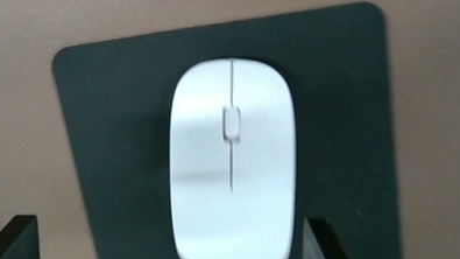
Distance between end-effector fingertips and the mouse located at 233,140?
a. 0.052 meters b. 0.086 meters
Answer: a
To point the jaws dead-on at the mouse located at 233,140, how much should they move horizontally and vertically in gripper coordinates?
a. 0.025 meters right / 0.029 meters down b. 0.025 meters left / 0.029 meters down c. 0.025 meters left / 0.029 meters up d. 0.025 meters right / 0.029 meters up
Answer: d
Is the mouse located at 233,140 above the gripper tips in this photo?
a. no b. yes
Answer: b
